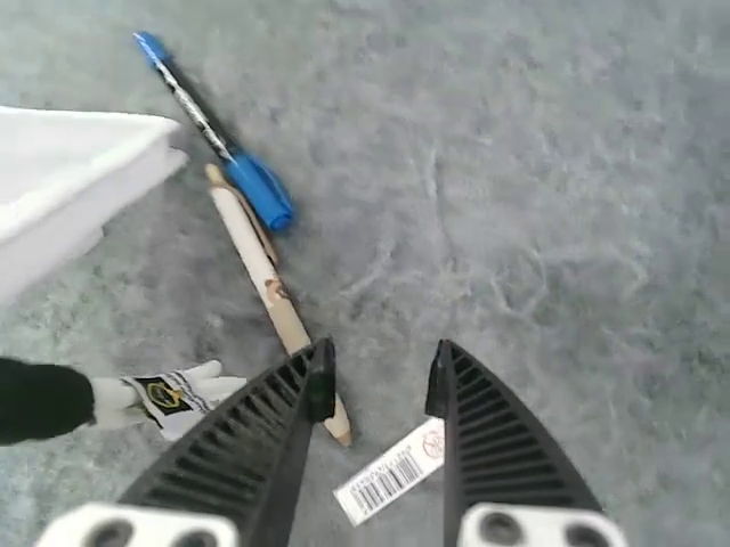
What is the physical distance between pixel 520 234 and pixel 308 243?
4.26 inches

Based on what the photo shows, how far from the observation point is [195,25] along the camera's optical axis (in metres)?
0.332

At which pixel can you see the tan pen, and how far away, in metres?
(268, 286), 0.256 metres

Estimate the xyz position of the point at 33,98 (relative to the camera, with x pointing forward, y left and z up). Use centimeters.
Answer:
(34.9, 23.2, 11.9)

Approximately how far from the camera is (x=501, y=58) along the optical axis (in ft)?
0.904

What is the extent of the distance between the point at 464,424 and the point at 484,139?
0.639 ft

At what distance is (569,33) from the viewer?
271mm

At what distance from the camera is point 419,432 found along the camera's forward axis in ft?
0.757

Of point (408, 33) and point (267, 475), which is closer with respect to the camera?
point (267, 475)

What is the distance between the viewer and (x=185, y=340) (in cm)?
27.3

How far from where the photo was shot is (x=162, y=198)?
0.990 feet

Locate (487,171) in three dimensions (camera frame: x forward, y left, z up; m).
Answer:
(0.260, -0.057, 0.052)

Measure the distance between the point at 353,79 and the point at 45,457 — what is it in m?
0.268

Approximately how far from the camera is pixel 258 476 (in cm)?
9.0

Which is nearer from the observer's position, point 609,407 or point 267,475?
point 267,475

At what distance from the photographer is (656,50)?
0.846 feet

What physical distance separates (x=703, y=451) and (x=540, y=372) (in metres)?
0.068

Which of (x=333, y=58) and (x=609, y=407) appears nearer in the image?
(x=609, y=407)
